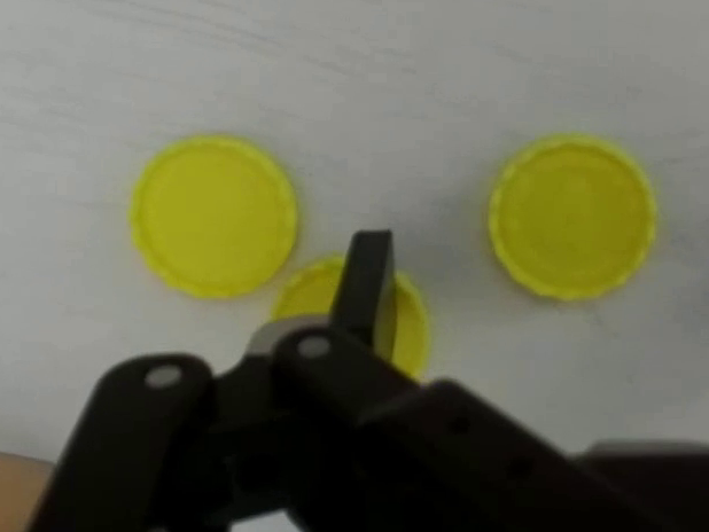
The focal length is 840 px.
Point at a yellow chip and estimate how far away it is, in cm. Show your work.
Pixel: (574, 217)
Edges: (488, 217), (656, 217)
Apparent size = 656 − 488 = 168 px
Actual size ≈ 3.2 cm
Distance = focal length × actual size / apparent size = 840 × 3.2 / 168 = 16.0 cm
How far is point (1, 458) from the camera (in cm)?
17.5
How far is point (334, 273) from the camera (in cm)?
16.6
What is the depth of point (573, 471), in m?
0.08
